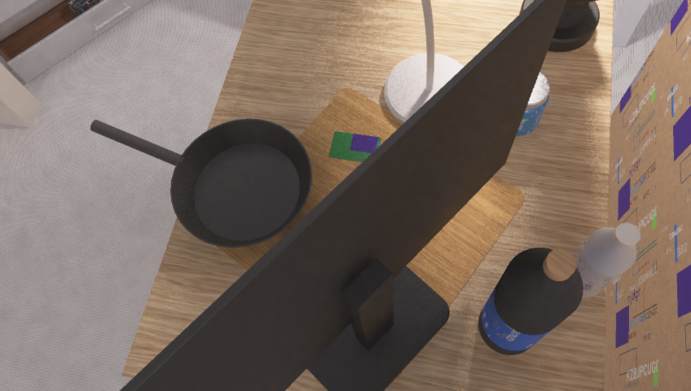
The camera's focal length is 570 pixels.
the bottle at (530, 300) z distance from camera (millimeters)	629
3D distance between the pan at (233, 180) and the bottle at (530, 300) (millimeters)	565
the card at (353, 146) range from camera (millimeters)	1015
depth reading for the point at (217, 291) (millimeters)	927
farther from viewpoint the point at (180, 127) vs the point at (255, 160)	point at (180, 127)
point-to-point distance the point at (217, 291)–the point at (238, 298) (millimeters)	532
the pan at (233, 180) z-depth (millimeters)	1002
